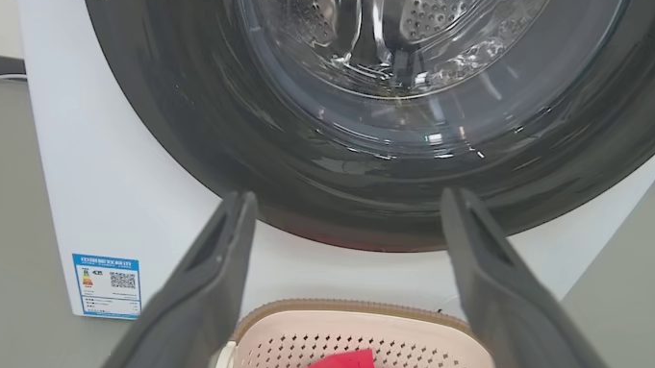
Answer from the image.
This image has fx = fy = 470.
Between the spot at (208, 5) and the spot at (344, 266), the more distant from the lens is the spot at (344, 266).
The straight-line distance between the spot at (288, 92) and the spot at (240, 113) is 4.4 centimeters.
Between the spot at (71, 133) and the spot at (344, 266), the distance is 30.5 centimeters.
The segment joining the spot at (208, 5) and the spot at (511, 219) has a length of 32.7 centimeters.
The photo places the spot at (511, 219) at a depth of 44.0 centimeters.
